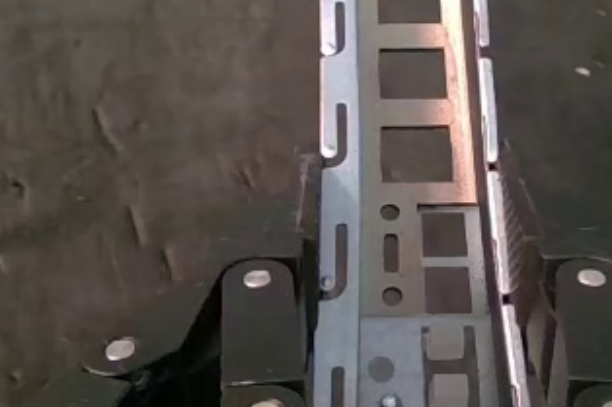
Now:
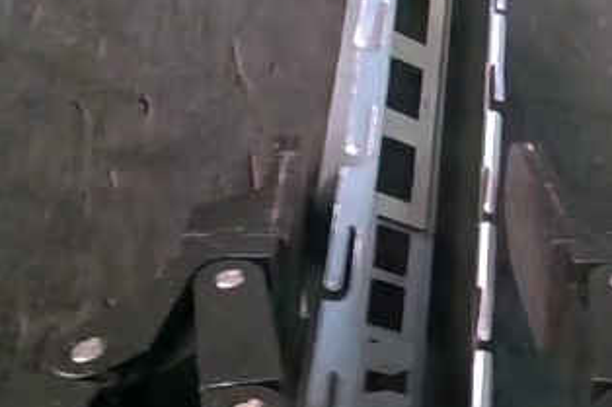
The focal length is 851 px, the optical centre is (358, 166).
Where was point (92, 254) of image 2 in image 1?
out of view
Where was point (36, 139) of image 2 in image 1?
out of view
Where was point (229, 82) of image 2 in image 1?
[96, 149]
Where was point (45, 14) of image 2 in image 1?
out of view
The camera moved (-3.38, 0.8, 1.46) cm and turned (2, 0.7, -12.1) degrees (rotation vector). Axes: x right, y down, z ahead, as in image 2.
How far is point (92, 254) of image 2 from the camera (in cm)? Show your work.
Same point in image 1: out of view, so can't triangulate
Estimated depth ≈ 15.1 cm
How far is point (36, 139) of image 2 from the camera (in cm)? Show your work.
Same point in image 1: out of view, so can't triangulate
Estimated depth ≈ 15.4 cm
